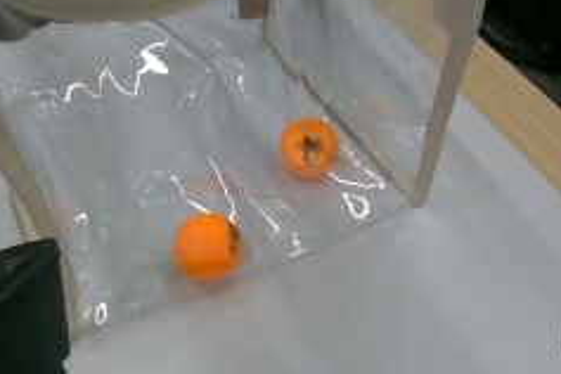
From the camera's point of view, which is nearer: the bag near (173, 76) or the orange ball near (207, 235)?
orange ball
